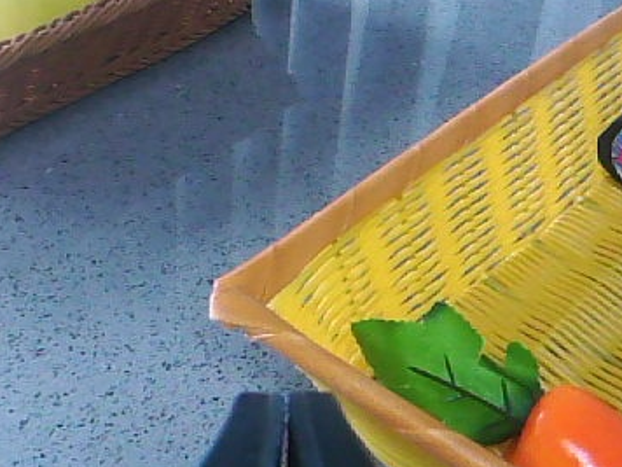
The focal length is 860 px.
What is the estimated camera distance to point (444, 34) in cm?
60.1

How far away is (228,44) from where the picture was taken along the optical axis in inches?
22.46

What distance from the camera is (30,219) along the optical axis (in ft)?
1.369

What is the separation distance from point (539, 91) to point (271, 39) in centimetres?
23.3

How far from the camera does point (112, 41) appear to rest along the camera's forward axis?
19.19 inches

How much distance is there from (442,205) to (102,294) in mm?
154

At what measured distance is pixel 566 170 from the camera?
42.4 centimetres

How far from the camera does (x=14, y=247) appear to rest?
401 mm

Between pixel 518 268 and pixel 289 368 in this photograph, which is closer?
pixel 289 368

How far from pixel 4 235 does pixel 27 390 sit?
100mm

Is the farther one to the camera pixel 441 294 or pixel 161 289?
pixel 161 289

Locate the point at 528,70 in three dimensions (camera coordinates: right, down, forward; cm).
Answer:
(9.8, -7.3, 39.3)

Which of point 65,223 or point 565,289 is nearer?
point 565,289

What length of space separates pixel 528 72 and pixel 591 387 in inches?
5.63

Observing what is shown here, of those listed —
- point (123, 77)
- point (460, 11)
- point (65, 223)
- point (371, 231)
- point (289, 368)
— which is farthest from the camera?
point (460, 11)

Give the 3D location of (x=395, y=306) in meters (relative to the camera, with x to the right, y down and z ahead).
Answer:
(0.033, 0.029, 0.335)

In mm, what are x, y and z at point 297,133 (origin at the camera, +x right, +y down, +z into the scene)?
(-8, -57, 491)

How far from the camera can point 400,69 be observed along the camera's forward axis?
1.835 feet

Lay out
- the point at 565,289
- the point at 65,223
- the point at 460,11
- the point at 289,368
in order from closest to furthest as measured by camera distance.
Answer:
the point at 289,368 → the point at 565,289 → the point at 65,223 → the point at 460,11

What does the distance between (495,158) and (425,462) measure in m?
0.168

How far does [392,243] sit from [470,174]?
0.190 feet

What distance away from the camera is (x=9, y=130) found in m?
0.466

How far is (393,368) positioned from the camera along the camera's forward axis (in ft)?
0.903
